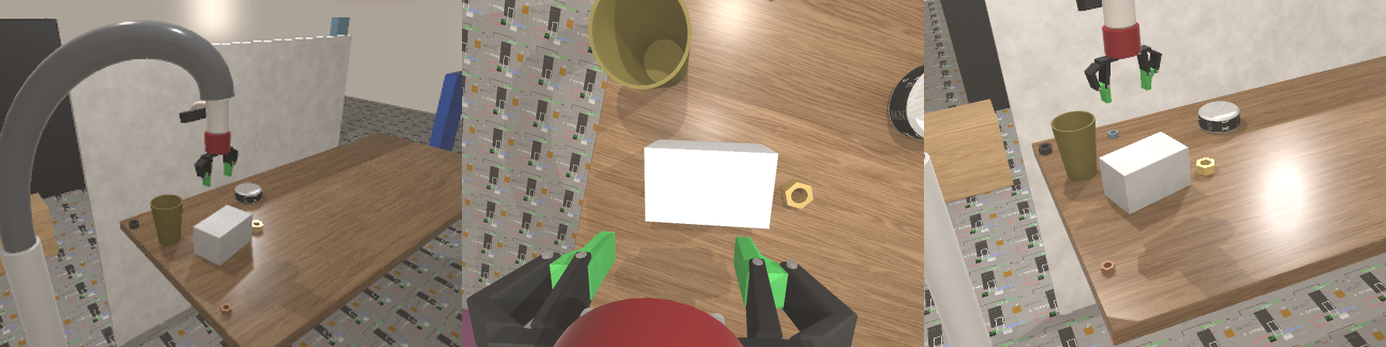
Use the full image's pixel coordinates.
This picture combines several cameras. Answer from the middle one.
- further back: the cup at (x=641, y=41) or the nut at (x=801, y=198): The nut.
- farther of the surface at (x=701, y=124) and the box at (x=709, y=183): The surface at (x=701, y=124).
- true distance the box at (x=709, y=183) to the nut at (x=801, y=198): 6 inches.
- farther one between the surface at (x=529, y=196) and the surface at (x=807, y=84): The surface at (x=529, y=196).
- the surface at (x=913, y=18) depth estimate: 10 inches.
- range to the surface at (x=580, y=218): 14 inches.
